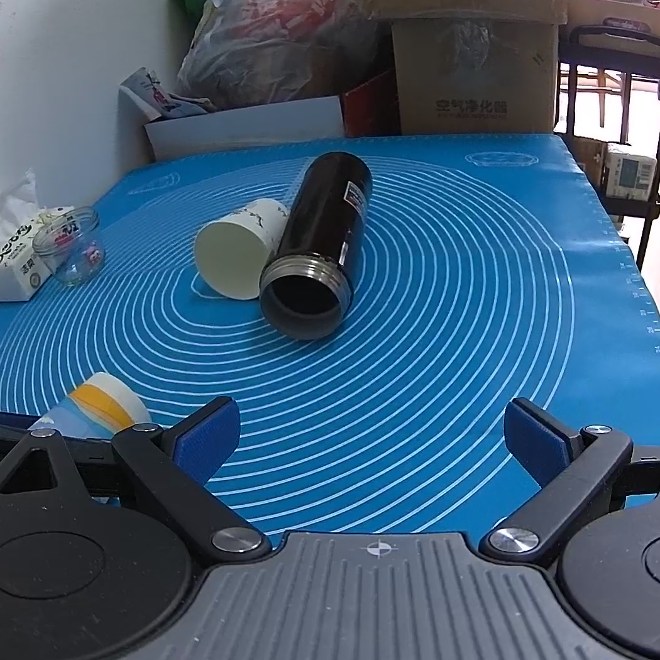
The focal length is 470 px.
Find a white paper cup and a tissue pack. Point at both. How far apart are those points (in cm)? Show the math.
White paper cup: at (232, 249), depth ~ 34.1 cm
Tissue pack: at (12, 275), depth ~ 38.2 cm
Difference in the image plane ~ 27.6 cm
Depth difference = 38.2 - 34.1 = 4.1 cm
Total distance = sqrt(difference in the image plane**2 + depth difference**2) = sqrt(27.6**2 + 4.1**2) = 27.9 cm
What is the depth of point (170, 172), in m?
0.64
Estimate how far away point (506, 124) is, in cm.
64.1
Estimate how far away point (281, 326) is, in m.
0.31
